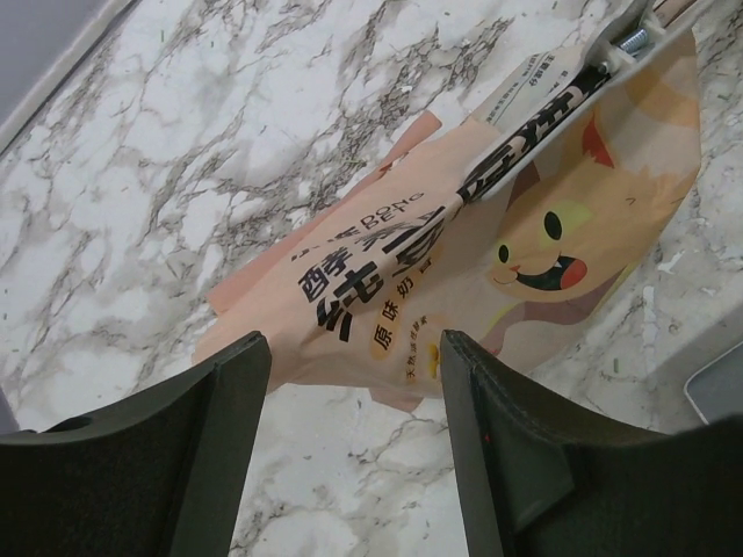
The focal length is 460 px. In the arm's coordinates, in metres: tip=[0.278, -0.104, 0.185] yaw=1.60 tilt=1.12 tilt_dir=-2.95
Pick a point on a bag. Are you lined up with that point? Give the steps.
Bag: at (496, 231)
Going straight down, the gripper lands at: (367, 344)
Gap right in the image ≈ 0.045 m
Gap up in the image ≈ 0.052 m
Image right, in the arm's axes = (cos(yaw), sin(yaw)) = (cos(1.60), sin(1.60)) = (-0.029, 1.000)
Image up, in the arm's axes = (-sin(yaw), cos(yaw)) = (-1.000, -0.029)
Move = gap right * image right + gap up * image up = 0.045 * (-0.029, 1.000) + 0.052 * (-1.000, -0.029) = (-0.053, 0.043) m
New position = tip + move = (0.278, -0.104) + (-0.053, 0.043) = (0.225, -0.061) m
Length of the move = sqrt((-0.053)^2 + 0.043^2) = 0.068 m
Lined up (within 0.02 m)? 0.068 >= 0.02, so no
